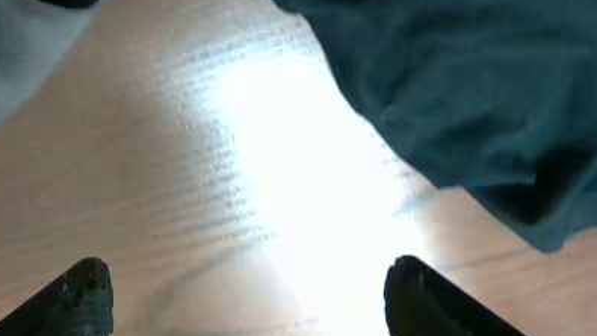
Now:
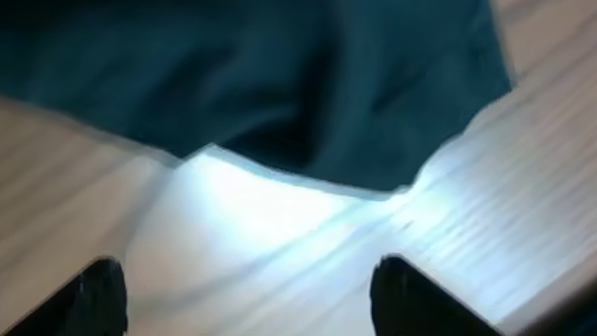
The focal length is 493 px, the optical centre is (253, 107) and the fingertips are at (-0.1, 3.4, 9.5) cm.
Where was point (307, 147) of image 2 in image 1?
[536, 210]
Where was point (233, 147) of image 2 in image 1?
[478, 191]
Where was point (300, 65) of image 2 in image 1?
[548, 152]
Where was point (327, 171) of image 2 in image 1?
[536, 231]
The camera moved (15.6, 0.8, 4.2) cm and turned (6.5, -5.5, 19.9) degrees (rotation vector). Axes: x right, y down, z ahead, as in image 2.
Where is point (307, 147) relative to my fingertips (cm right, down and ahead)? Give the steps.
In image 1: (536, 210)
Lens distortion: small
With the camera's turn undone = (536, 210) rotated by (-6.5, 5.5, -19.9) degrees = (639, 156)
Disparity in x = 639 - 307 = 332 px
Pixels from centre = 639 - 253 = 386 px
Depth = (focal length · move right - pixels from centre · move ahead) / disparity = (493 · 15.6 - 386 · 4.2) / 332 = (7690.8 - 1621.2) / 332 = 6069.6 / 332 = 18.3 cm
Right of the camera = (x - centre x) · depth / focal length = (307 - 253) · 18.3 / 493 = 2.0 cm
Down from the camera = (y - centre y) · depth / focal length = (147 - 107) · 18.3 / 493 = 1.5 cm
From the fingertips = (right, down, depth) - fingertips = (2.0, 1.5, 18.3) - (-0.1, 3.4, 9.5) = (2.1, -1.9, 8.8) cm
Between the fingers? no
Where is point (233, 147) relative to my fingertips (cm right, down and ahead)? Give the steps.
In image 1: (478, 191)
Lens distortion: small
With the camera's turn undone = (478, 191) rotated by (-6.5, 5.5, -19.9) degrees = (568, 158)
Disparity in x = 568 - 233 = 335 px
Pixels from centre = 568 - 253 = 315 px
Depth = (focal length · move right - pixels from centre · move ahead) / disparity = (493 · 15.6 - 315 · 4.2) / 335 = (7690.8 - 1323) / 335 = 6367.8 / 335 = 19.0 cm
Right of the camera = (x - centre x) · depth / focal length = (233 - 253) · 19.0 / 493 = -0.8 cm
Down from the camera = (y - centre y) · depth / focal length = (147 - 107) · 19.0 / 493 = 1.5 cm
From the fingertips = (right, down, depth) - fingertips = (-0.8, 1.5, 19.0) - (-0.1, 3.4, 9.5) = (-0.7, -1.9, 9.5) cm
Between the fingers? no
